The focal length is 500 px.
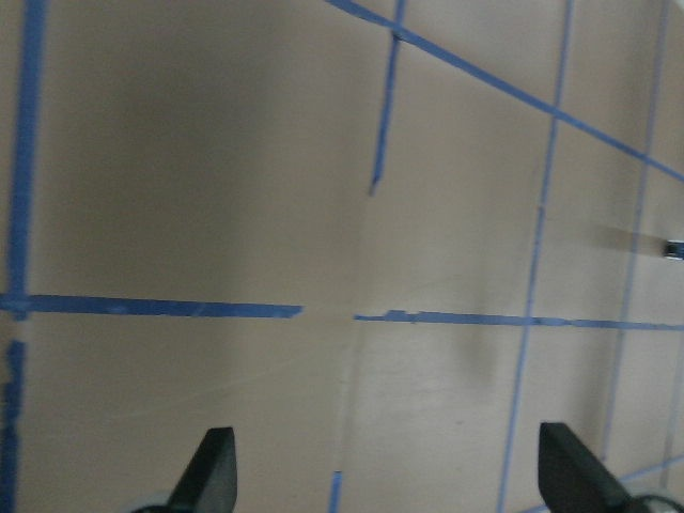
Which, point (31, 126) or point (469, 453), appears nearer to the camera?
point (31, 126)

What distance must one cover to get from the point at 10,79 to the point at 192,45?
10.5 centimetres

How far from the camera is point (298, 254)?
1.250ft

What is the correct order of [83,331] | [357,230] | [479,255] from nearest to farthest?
[83,331], [357,230], [479,255]

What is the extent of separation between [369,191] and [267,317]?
0.13m

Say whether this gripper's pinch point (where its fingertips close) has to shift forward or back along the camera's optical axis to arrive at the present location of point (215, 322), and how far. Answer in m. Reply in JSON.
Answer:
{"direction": "forward", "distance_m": 0.188}

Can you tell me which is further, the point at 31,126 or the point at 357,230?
the point at 357,230

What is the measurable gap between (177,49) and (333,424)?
310 millimetres

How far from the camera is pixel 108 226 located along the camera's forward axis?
30.0 centimetres

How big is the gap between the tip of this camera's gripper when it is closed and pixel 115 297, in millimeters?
216

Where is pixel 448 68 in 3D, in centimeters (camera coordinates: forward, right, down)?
(44.8, 9.4, -17.2)

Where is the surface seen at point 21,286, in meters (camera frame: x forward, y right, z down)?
(0.277, -0.181, 0.016)

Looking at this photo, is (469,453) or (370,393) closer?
(370,393)

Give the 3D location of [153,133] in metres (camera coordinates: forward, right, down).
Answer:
(0.308, -0.119, -0.078)

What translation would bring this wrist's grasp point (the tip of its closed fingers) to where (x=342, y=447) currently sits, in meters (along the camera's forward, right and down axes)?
(0.272, -0.015, 0.107)

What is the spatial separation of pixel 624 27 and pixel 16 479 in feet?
2.48

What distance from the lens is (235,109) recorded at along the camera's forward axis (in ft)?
1.10

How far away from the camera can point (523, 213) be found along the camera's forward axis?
1.783 feet

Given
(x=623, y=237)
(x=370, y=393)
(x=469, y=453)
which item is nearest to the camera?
(x=370, y=393)

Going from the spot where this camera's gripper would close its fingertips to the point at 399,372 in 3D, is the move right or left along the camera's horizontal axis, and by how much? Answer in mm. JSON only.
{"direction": "right", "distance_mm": 38}

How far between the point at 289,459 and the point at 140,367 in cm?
14.9

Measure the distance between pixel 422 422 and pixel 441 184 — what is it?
0.23 m

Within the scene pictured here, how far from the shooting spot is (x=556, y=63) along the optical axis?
1.773 feet

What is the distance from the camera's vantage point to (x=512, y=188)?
526 millimetres

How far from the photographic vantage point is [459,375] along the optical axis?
1.685 ft

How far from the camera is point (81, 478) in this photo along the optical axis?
30.9cm

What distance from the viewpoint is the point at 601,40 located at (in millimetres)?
586
